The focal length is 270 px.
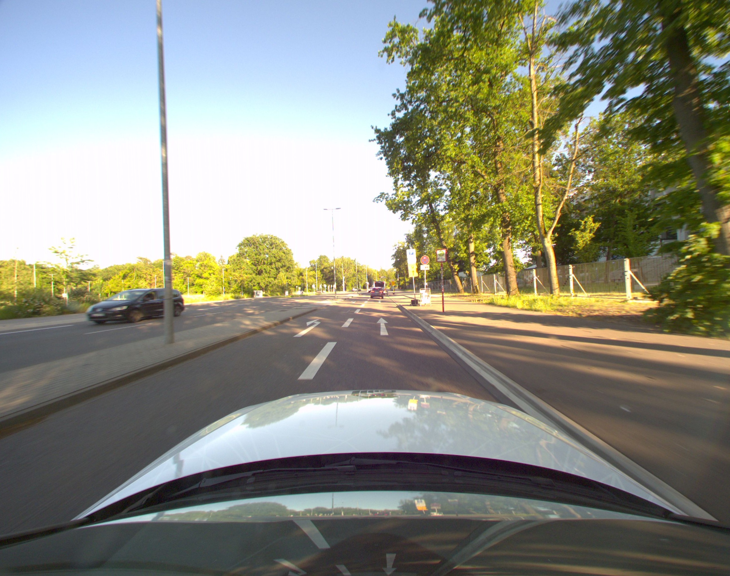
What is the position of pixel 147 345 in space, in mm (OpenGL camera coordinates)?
(-5319, -1399, -6535)

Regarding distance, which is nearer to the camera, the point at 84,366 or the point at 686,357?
the point at 686,357

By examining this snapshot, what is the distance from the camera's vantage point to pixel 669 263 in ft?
21.8

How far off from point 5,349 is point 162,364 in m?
5.75

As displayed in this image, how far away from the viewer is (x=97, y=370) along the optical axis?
184 inches

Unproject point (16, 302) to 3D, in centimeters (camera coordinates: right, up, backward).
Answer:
(-2444, -110, -1886)

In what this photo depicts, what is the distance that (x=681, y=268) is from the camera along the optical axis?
20.3 ft

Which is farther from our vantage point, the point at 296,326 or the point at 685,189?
the point at 296,326

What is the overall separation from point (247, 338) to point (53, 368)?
391 centimetres

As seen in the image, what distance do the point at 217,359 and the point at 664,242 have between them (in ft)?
35.9

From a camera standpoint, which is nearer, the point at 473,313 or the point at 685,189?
the point at 685,189

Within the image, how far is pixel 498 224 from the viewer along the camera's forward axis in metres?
16.6

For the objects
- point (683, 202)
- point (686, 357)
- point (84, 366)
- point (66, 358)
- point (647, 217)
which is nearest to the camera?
point (686, 357)

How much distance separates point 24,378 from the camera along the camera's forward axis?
4272mm

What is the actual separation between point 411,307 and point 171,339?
12.4 m

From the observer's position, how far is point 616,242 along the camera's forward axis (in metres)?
25.6

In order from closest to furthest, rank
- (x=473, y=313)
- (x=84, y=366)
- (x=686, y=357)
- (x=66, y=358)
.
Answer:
(x=686, y=357)
(x=84, y=366)
(x=66, y=358)
(x=473, y=313)

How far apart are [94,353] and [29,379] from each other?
6.52 feet

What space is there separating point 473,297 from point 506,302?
7.86m

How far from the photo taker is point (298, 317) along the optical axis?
1374cm

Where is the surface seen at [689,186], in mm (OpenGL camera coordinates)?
(7421, 2286, -6349)

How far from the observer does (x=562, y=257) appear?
117 ft

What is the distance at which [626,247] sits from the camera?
2460cm
